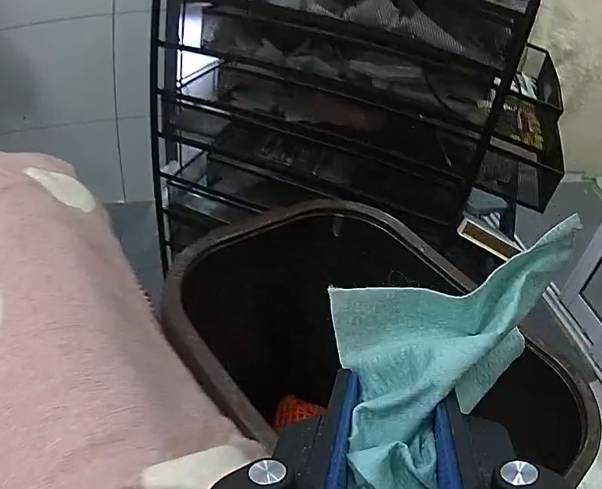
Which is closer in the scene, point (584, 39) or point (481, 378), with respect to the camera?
point (481, 378)

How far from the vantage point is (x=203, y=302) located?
36.5 cm

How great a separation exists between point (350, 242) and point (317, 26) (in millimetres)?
280

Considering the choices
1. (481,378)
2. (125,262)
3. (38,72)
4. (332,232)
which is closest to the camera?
(481,378)

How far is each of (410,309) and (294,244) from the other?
29.8cm

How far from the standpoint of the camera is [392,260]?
1.337 ft

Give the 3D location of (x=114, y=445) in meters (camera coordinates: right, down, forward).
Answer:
(-0.078, 0.078, 0.170)

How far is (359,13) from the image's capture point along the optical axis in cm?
50.1

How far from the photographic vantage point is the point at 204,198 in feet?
2.587

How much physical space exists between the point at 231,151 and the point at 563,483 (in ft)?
2.205

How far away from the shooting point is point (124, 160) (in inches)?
51.79

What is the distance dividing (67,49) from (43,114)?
19.4 centimetres

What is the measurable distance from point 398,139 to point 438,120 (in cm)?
8.2

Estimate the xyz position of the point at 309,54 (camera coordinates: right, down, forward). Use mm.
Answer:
(4, -238, 572)

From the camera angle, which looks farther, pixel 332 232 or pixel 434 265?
pixel 332 232

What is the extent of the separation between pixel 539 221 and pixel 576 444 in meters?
1.456

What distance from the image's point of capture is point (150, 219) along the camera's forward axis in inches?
53.94

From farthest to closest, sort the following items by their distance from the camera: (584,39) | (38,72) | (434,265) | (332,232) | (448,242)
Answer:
(584,39) > (38,72) > (448,242) > (332,232) > (434,265)

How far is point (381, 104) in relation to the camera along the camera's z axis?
1.813 ft

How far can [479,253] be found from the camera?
619mm

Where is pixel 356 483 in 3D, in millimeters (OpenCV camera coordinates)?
(11, 53, 97)

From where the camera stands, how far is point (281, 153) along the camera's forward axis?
680 millimetres

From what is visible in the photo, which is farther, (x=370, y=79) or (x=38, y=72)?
(x=38, y=72)
